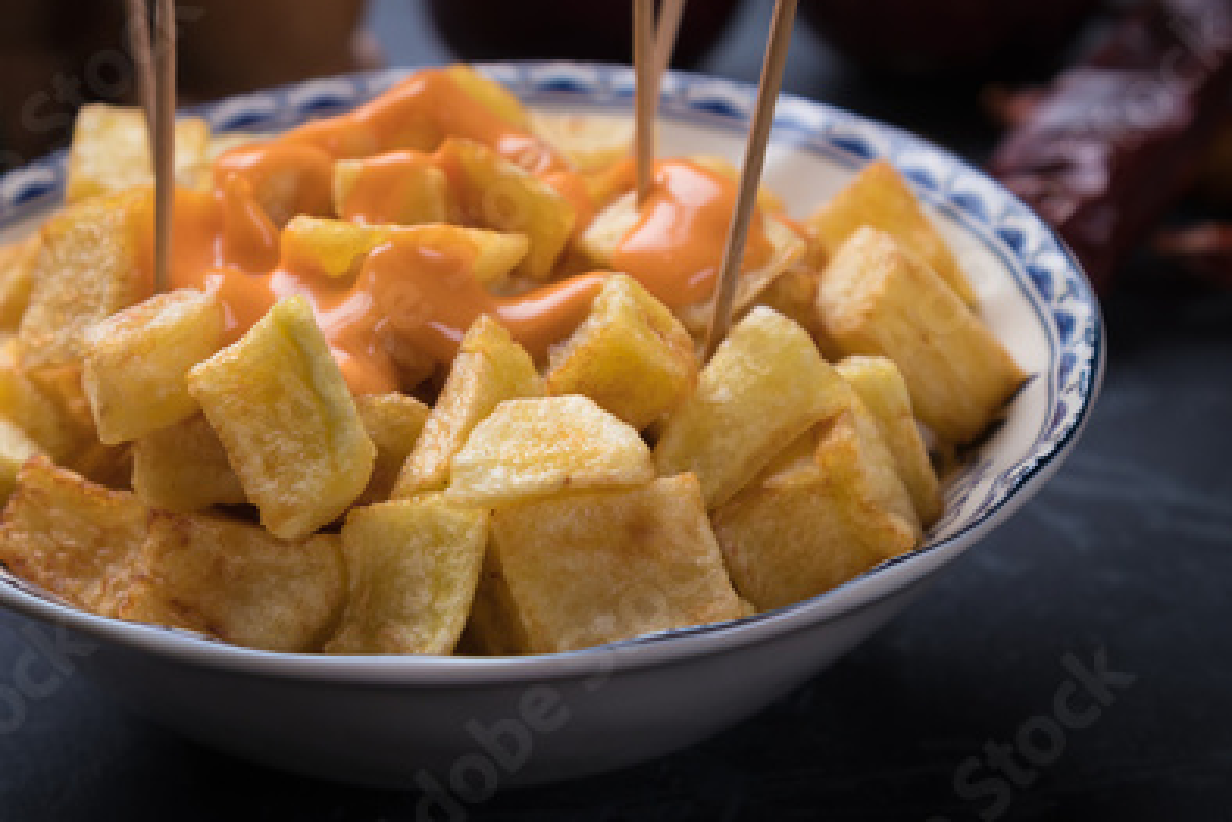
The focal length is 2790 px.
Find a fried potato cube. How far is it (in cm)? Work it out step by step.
Pixel: (611, 567)
Opposite edges: (486, 586), (720, 554)
Size in pixels = √((720 - 486)² + (586 - 554)²) = 236 px
Actual size ≈ 3.1 cm
Depth = focal length · actual size / size in pixels = 2790 · 3.1 / 236 = 36.6 cm
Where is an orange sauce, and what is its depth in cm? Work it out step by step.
Pixel: (436, 260)
Opposite edges: (148, 229), (761, 242)
Size in pixels = √((761 - 148)² + (242 - 229)²) = 613 px
Actual size ≈ 9.0 cm
Depth = focal length · actual size / size in pixels = 2790 · 9.0 / 613 = 41.0 cm
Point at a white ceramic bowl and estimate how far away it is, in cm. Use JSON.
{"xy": [523, 692], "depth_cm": 34.8}
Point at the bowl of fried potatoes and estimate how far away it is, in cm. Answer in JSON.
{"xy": [458, 411], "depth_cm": 37.3}
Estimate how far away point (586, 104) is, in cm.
49.1
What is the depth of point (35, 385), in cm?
40.4
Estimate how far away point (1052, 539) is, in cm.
46.2
